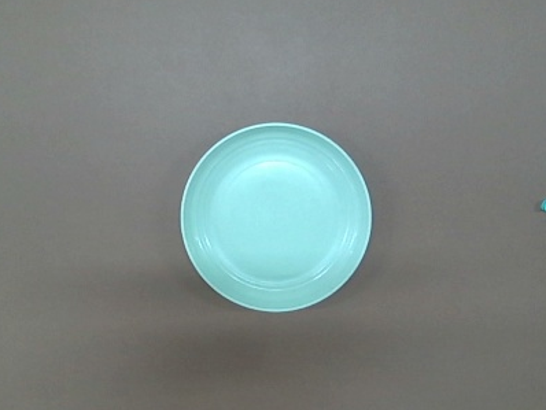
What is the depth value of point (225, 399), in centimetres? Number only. 59.4
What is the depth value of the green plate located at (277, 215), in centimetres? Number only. 57.2
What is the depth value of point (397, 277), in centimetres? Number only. 58.5
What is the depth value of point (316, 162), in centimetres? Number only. 56.4
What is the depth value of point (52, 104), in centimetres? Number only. 55.9
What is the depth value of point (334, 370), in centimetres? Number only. 59.3
